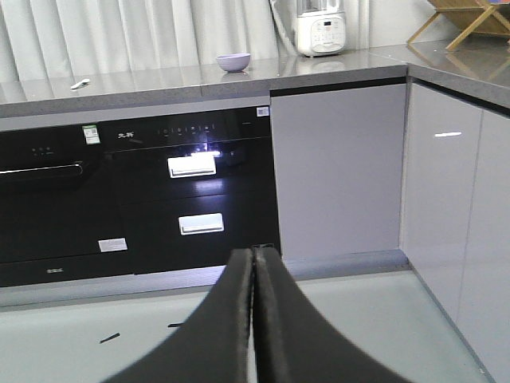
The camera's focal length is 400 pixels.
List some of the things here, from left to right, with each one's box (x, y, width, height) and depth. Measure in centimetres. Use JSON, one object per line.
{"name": "white curtain", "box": [0, 0, 292, 82], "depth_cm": 181.2}
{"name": "purple bowl", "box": [216, 53, 35, 19], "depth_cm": 146.1}

